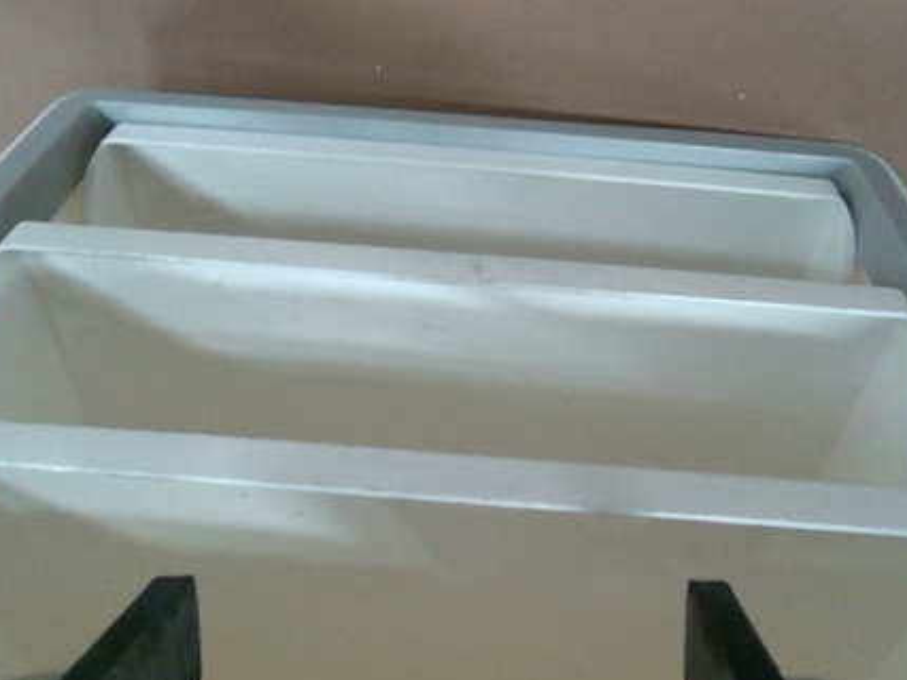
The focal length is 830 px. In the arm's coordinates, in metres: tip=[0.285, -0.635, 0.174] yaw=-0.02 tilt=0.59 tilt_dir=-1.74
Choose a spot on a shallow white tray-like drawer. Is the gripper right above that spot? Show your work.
Shallow white tray-like drawer: pixel (105, 326)
Where the gripper would land: (458, 533)
Error right in the image ≈ -0.112 m
Error up in the image ≈ 0.001 m
Image right, in the arm's axes = (cos(yaw), sin(yaw)) = (cos(-0.02), sin(-0.02)) = (1.000, -0.020)
Image up, in the arm's axes = (-sin(yaw), cos(yaw)) = (0.020, 1.000)
Move = error right × image right + error up × image up = -0.112 × (1.000, -0.020) + 0.001 × (0.020, 1.000) = (-0.112, 0.003) m
New position = tip + move = (0.285, -0.635) + (-0.112, 0.003) = (0.173, -0.632) m
Length of the move = √((-0.112)² + 0.003²) = 0.112 m
Lined up (within 0.02 m)? 0.112 ≥ 0.02, so no
